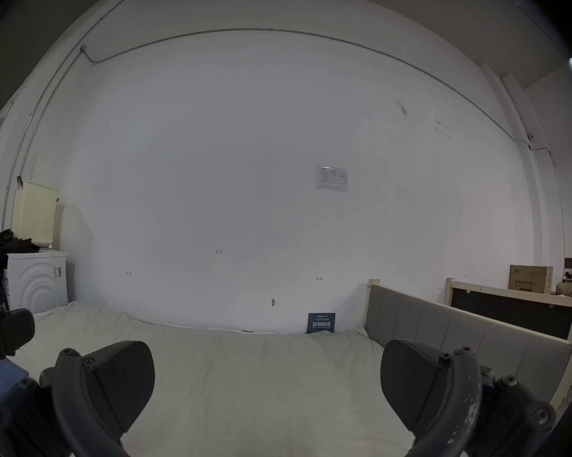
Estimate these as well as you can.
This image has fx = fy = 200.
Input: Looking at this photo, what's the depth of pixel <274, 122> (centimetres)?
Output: Approx. 126.4 centimetres
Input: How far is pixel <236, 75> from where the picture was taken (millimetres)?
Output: Approx. 1278 millimetres
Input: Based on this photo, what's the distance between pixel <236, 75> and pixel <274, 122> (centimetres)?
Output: Approx. 57.5 centimetres
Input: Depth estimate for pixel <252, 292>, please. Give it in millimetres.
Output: Approx. 1128 millimetres
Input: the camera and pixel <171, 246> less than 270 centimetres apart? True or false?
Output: True
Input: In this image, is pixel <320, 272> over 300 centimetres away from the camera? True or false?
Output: False
